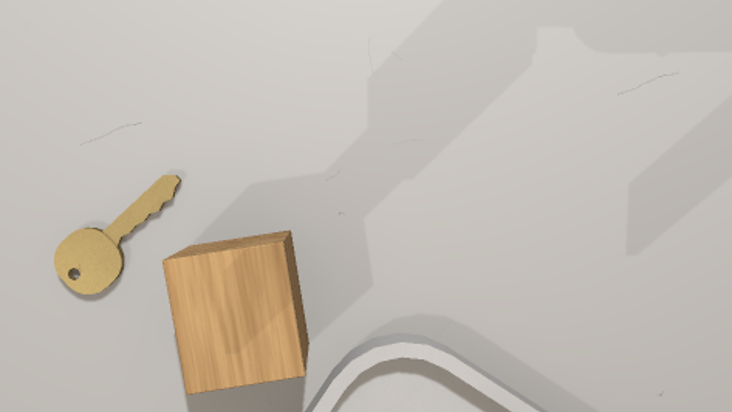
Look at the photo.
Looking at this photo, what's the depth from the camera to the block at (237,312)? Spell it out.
one hundred seventy-five millimetres
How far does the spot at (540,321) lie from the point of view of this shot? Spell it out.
two hundred sixteen millimetres
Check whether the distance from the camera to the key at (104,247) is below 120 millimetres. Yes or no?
no
